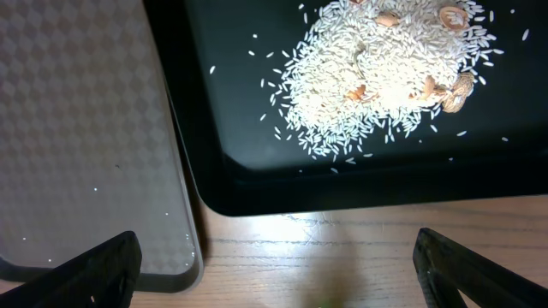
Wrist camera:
Q: Lateral shift needed to align the end effector with the black tray located at <246, 165>?
A: 0.9 in to the left
Q: How far forward of the tool tip is the black tray located at <246, 165>, along the tool axis?
A: About 5.6 in
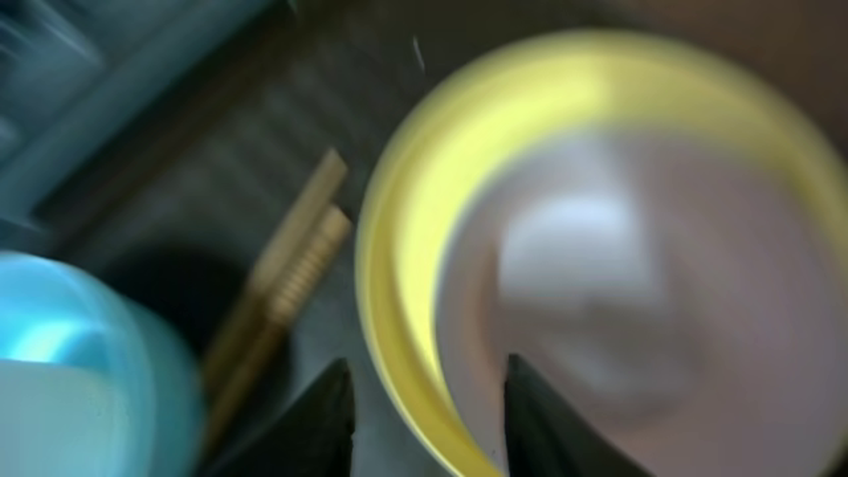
Q: Lateral shift needed to align the end effector with the yellow plate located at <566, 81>?
A: 2.4 in to the right
Q: How far forward of the tool tip is the yellow plate, along the tool axis?
A: About 4.7 in
